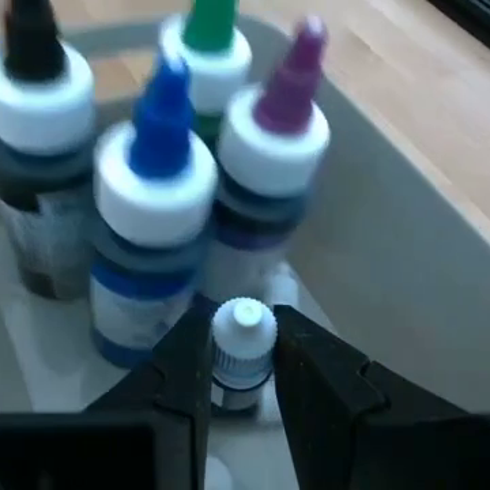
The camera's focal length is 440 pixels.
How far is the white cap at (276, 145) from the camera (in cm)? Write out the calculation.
True size: about 2.7 cm
Edge pixels: (221, 129), (321, 159)
Size in pixels = sqrt((321 - 221)^2 + (159 - 129)^2) = 104 px
Distance = focal length * true size / size in pixels = 440 * 2.7 / 104 = 11.4 cm
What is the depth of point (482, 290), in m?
0.130
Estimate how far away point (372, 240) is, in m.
0.162
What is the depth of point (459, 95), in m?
0.317
